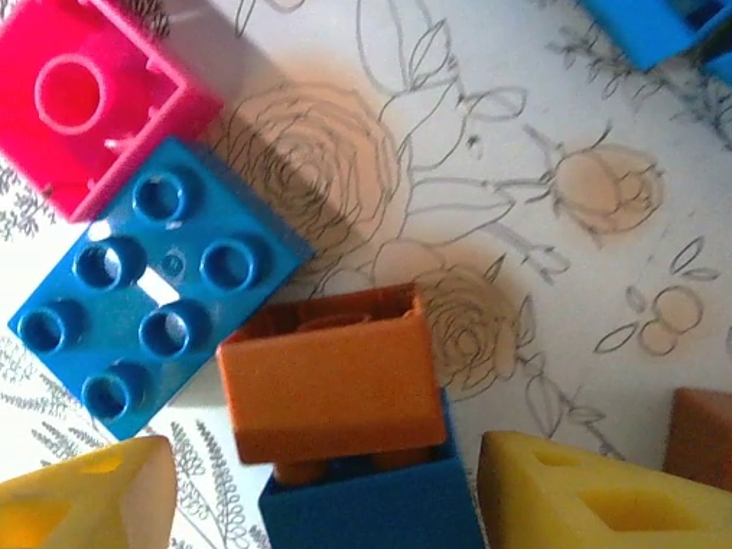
Suppose each object is pasted where the other one was. Is the orange-brown four-stud brick near (327, 376) now to the right or left of the blue brick near (186, 253)?
Answer: Left.
Which way should the gripper drift, right or left, to steer clear of the blue brick near (186, 253)?
Answer: Right.
